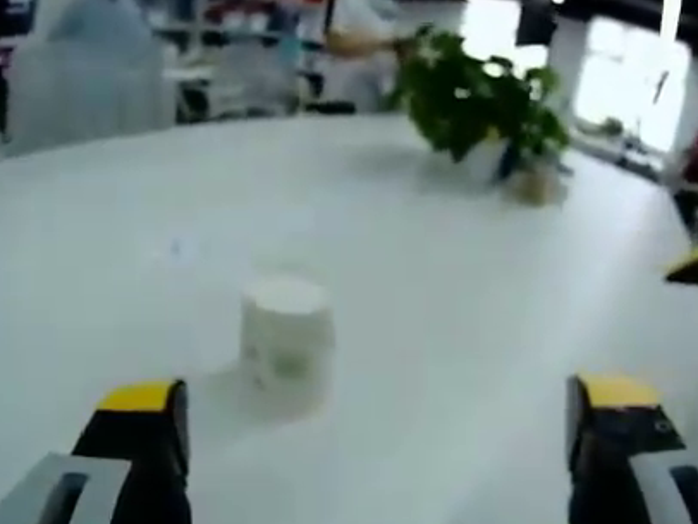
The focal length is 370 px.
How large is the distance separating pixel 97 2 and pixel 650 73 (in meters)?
5.685

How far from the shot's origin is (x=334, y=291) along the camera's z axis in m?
0.351

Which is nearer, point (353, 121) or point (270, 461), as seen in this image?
point (270, 461)

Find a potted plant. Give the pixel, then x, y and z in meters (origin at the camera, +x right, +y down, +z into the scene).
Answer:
(477, 107), at (0.230, -0.275, 0.588)

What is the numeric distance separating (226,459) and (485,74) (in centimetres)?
66.7

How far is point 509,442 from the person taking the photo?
0.710 feet

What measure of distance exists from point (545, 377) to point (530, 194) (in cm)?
49.7

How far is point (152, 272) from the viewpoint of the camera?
328 mm

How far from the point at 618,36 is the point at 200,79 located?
5034mm

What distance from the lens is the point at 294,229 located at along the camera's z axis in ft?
1.471

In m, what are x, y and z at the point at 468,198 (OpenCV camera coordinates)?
(0.219, -0.114, 0.639)

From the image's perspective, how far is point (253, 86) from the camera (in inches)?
87.65

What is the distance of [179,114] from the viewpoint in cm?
236.3

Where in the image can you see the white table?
(36, 253)

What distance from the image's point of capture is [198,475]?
0.174m

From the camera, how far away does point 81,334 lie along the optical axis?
239 mm

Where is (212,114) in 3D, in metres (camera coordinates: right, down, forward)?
(-0.973, -1.012, 2.292)

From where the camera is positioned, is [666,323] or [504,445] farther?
[666,323]

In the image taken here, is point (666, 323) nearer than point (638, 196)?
Yes
